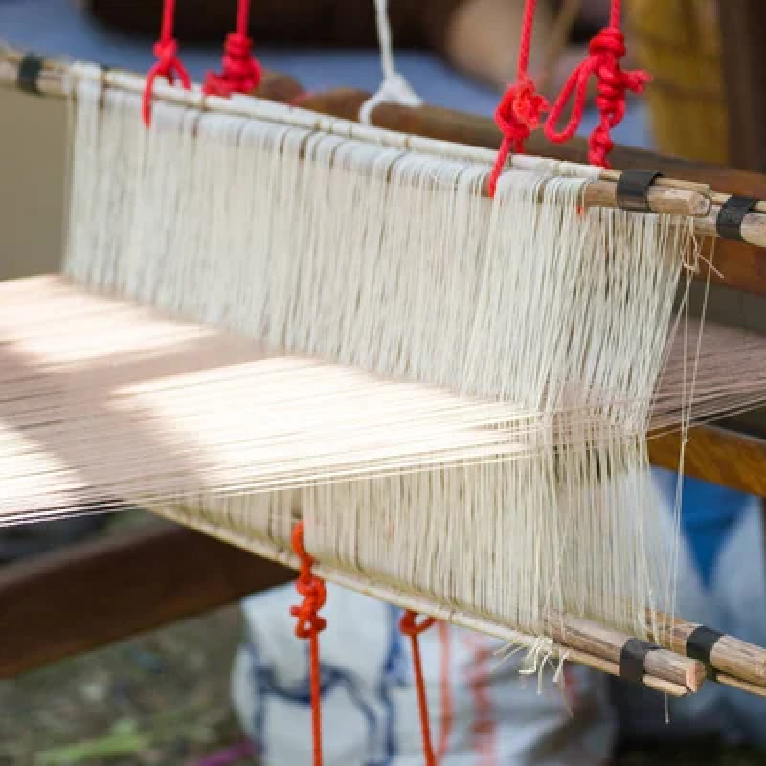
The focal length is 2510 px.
Okay, the surface at (180,573) versus the bamboo stick near (429,606): which one's closer to the camera? bamboo stick near (429,606)
Camera-to-surface at (303,142) range in m? Number only. 1.34
From where this photo was taken, how far away is the surface at (623,630) in m? Number only. 1.23
what depth is the surface at (606,632) at
Give it in m. Number only. 1.21
